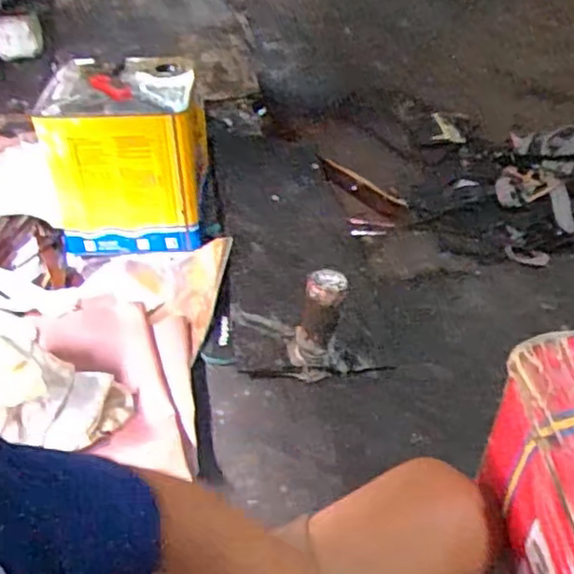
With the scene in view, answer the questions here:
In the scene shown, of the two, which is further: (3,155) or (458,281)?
(3,155)

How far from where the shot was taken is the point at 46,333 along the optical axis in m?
0.986

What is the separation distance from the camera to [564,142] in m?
1.391

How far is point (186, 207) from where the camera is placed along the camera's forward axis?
114.1 centimetres

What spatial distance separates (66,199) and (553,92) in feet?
3.851

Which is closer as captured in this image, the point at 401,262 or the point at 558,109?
the point at 401,262

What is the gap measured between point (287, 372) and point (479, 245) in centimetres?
46.0

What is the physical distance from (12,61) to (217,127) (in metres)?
0.739

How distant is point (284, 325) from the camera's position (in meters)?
1.008

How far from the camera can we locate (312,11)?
2700 millimetres

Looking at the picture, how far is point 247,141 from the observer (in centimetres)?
146.1

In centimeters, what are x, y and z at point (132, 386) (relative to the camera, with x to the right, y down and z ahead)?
(-22.1, 14.3, 92.5)

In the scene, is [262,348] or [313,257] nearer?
[262,348]

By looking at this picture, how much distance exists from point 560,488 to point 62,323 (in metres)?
0.811

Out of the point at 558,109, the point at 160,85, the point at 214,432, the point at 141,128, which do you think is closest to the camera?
the point at 214,432

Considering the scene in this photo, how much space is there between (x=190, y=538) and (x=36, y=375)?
0.452m

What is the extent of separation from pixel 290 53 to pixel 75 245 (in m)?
0.950

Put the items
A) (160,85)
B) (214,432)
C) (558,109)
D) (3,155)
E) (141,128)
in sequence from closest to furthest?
(214,432) < (141,128) < (160,85) < (3,155) < (558,109)

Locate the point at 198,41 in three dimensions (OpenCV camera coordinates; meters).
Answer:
(-0.258, -0.714, 1.881)

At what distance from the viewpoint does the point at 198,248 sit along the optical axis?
1.112 m

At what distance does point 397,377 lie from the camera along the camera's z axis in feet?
3.200

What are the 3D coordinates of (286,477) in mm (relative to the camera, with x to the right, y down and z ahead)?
(-1, 253, 859)

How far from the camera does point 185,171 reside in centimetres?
111.8
